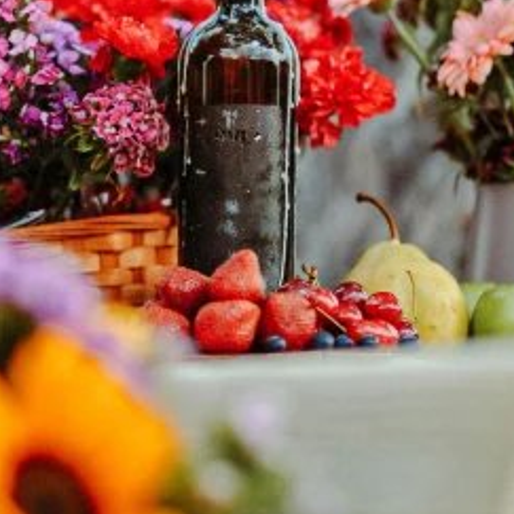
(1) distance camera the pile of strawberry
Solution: ~144 centimetres
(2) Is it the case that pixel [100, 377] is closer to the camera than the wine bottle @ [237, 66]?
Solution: yes
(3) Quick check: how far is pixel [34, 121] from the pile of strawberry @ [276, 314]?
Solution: ~25 centimetres
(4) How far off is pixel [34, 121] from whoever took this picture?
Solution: ~162 centimetres
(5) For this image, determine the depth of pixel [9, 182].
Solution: ~167 centimetres
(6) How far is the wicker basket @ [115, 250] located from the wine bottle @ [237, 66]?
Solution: ~14 centimetres
